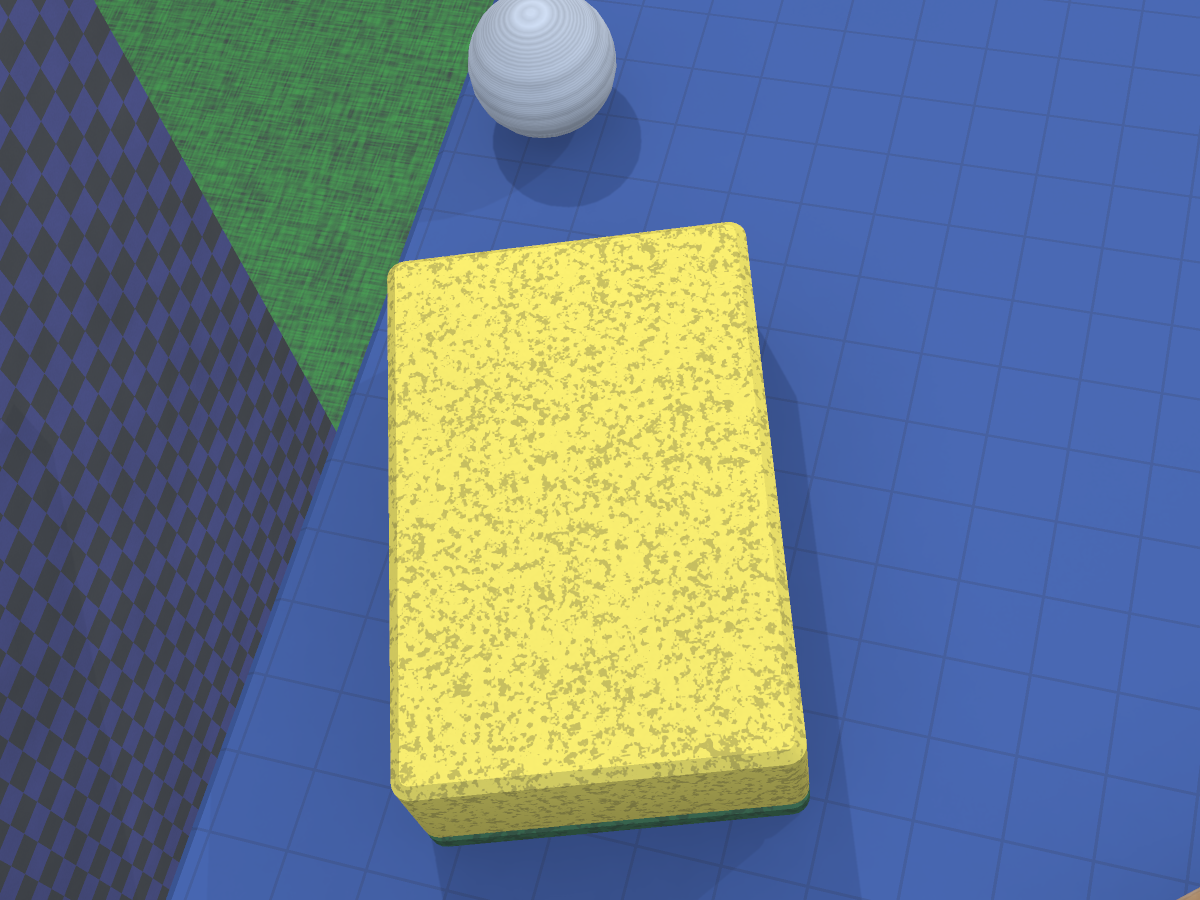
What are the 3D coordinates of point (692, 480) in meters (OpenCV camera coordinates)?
(0.017, 0.006, 0.321)

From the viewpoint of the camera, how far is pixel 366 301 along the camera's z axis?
112.8 centimetres

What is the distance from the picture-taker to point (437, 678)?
31.0cm

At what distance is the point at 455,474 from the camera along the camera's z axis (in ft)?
1.08

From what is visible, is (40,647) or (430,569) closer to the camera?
(430,569)

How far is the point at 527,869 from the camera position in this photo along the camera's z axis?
1.076ft

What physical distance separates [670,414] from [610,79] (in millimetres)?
98

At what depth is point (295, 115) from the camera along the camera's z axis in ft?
3.95

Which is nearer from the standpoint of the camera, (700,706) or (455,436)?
(700,706)

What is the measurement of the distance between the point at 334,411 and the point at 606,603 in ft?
2.63

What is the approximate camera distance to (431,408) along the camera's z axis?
335mm

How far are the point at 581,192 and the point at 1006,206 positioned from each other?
94mm

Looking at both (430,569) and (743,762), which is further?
(430,569)

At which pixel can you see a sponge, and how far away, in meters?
(586, 543), 0.318 meters

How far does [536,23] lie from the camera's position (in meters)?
0.38

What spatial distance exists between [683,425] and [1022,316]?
0.286 ft

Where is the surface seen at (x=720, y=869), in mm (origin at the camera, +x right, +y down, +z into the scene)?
(22, 78, 324)

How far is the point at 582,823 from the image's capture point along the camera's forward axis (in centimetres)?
32.2
